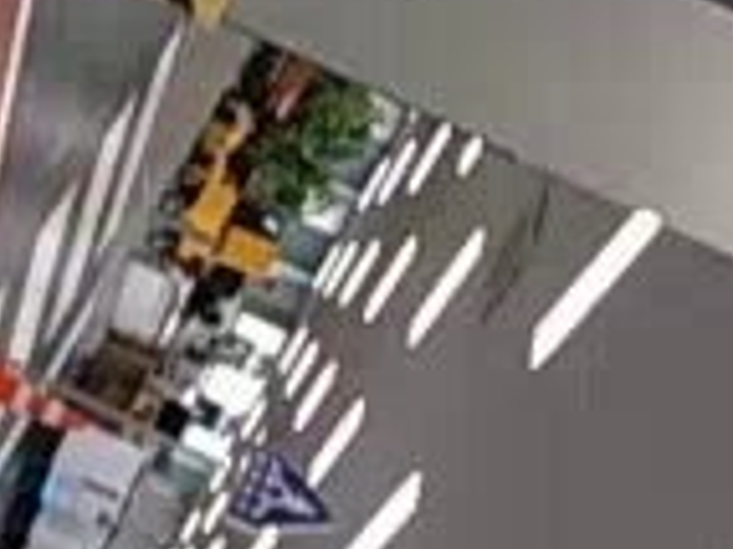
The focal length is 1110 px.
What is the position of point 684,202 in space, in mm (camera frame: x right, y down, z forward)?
(725, -168, 2752)

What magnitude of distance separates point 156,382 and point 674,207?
7933mm

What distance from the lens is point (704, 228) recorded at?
2783mm

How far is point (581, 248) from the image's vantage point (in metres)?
5.920

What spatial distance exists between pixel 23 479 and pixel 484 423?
457.4cm

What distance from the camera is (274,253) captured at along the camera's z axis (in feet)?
35.850

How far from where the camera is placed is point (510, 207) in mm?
7486

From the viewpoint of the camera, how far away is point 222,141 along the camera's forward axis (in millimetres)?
11053

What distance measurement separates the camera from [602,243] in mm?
5665

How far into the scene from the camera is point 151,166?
859.3 cm

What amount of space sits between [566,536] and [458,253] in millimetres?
3890

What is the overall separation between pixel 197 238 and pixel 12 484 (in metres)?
3.020

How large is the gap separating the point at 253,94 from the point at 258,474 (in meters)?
6.785

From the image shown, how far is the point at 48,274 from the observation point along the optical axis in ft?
21.122

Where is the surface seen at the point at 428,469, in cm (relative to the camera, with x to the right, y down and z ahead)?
(32.1, 111.0, 644.9)

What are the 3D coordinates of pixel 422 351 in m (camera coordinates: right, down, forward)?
(0.356, 0.538, 7.918)

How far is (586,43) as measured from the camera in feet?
8.313
